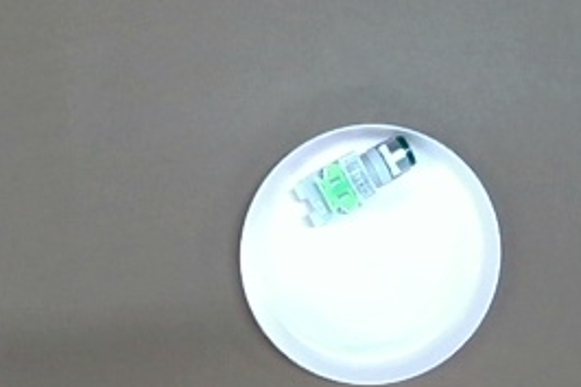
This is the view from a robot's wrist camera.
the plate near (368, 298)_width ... 7.3 inches
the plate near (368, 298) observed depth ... 24.4 inches
